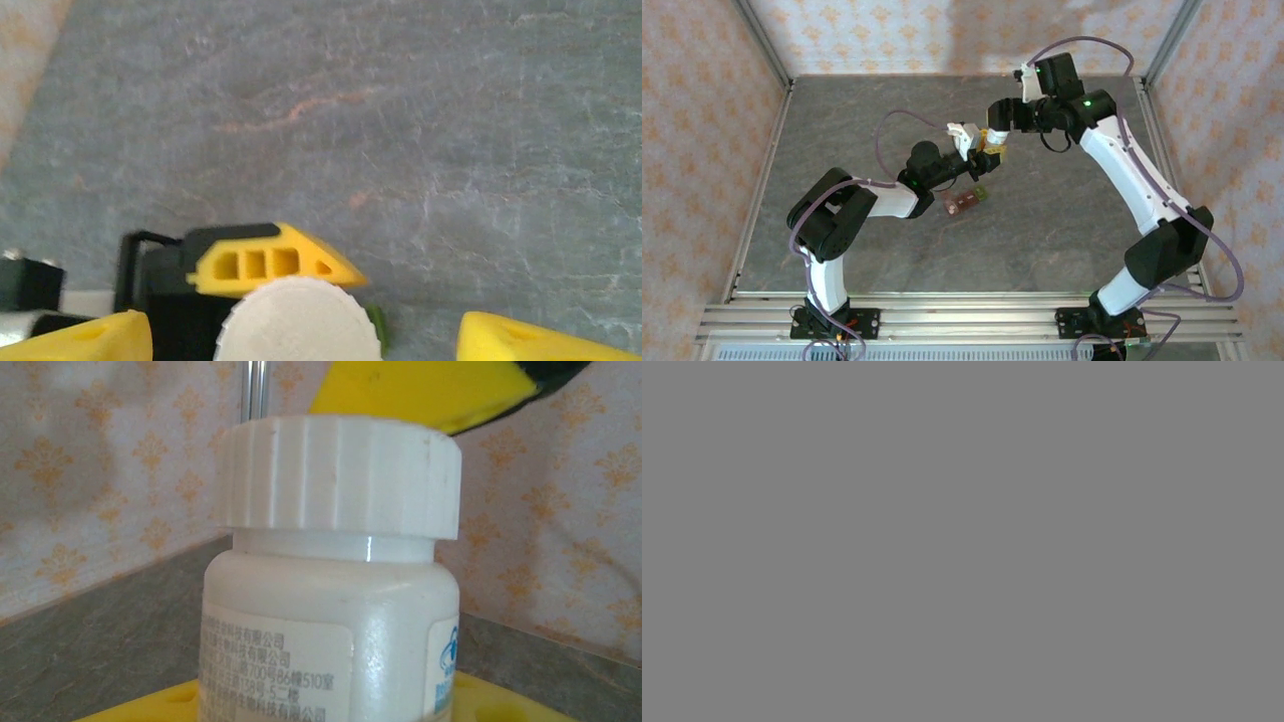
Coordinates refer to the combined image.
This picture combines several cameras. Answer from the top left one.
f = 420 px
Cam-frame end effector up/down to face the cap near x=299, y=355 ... Down.
